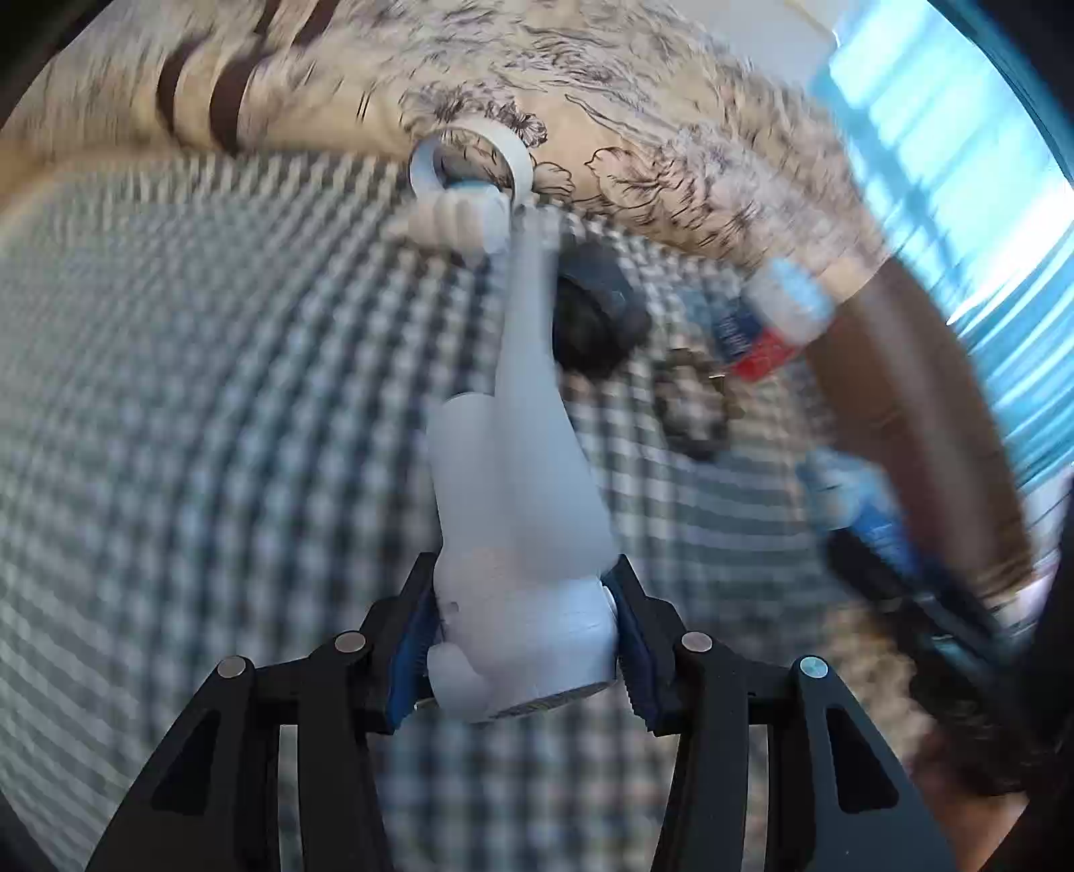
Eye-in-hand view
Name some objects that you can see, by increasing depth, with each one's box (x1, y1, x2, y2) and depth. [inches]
- white plastic object: [428, 210, 619, 721]; 3.2 in
- black round object: [552, 242, 651, 380]; 7.3 in
- white plastic object: [390, 183, 511, 268]; 7.8 in
- white plastic bottle: [712, 259, 834, 381]; 8.4 in
- brown bracelet: [653, 347, 742, 462]; 9.0 in
- white tape roll: [409, 115, 533, 207]; 9.2 in

